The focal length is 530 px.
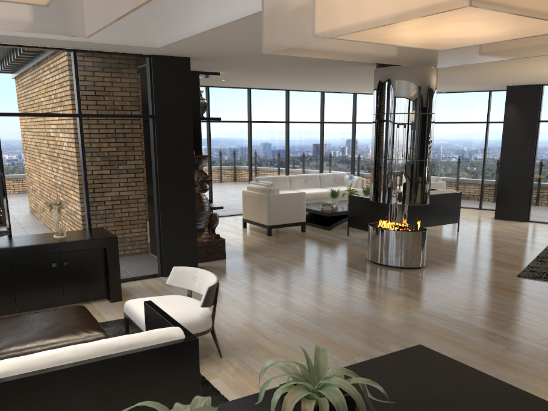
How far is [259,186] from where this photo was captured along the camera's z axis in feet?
32.4

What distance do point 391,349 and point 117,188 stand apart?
3.86 metres

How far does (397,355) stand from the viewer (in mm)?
1919

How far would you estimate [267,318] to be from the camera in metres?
5.35

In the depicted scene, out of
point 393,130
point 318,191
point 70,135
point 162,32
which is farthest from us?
point 318,191

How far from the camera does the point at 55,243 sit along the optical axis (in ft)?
18.1

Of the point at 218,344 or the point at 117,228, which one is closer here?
the point at 218,344

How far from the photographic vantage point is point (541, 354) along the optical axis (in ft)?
14.5

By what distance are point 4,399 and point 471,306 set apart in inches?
186

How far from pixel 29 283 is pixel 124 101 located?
94.1 inches

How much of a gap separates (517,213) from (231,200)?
6096mm

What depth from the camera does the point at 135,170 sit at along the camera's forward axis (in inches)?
263

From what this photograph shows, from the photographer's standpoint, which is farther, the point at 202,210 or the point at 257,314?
the point at 202,210

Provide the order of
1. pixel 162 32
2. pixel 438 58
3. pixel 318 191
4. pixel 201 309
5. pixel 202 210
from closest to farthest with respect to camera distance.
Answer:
pixel 438 58, pixel 201 309, pixel 162 32, pixel 202 210, pixel 318 191

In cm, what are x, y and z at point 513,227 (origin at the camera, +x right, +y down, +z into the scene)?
(472, 43, 1036)

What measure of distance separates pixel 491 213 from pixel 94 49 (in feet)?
30.7

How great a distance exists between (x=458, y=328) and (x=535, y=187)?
7036mm

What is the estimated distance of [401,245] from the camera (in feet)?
23.7

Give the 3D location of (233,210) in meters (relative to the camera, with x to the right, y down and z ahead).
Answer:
(-0.89, 0.12, 11.94)

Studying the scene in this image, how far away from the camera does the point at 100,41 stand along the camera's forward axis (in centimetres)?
568

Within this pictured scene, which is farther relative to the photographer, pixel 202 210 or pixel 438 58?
pixel 202 210

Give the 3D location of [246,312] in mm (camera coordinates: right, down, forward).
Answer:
(-290, 1127, 5539)

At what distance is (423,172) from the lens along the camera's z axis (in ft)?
23.1
